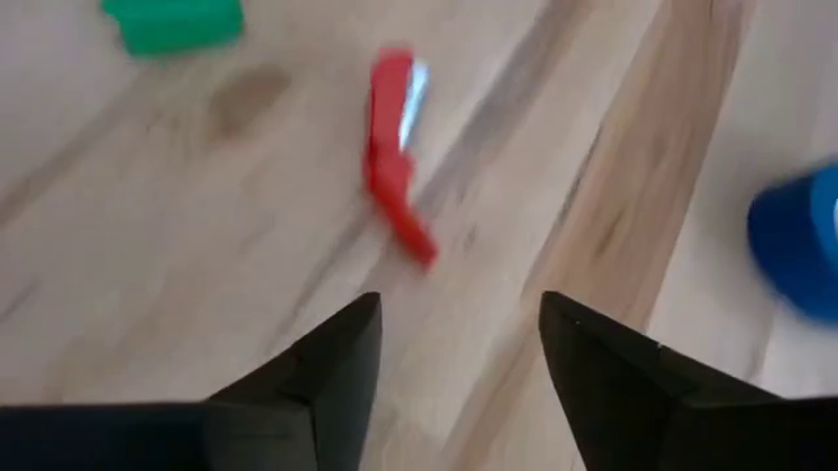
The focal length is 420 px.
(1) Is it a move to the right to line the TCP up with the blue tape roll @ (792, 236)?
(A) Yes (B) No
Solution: A
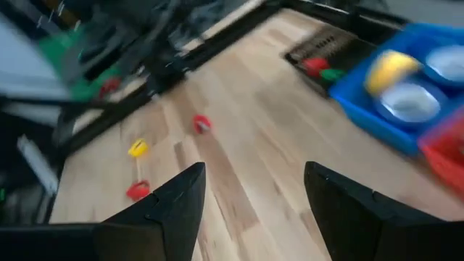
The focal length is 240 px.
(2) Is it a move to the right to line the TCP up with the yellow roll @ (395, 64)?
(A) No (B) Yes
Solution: B
